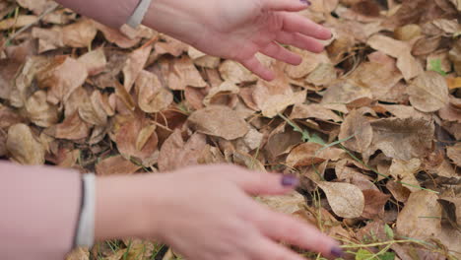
Is the curled dry leaf at <402, 138> small enough across to fit a 0.02 metres opening?
=> no
Please give distance of the dry leaf at <219, 122> from the curled dry leaf at <402, 138>.
=> 0.210 metres
How far does the dry leaf at <219, 122> extend at its longest?
=> 0.070 metres
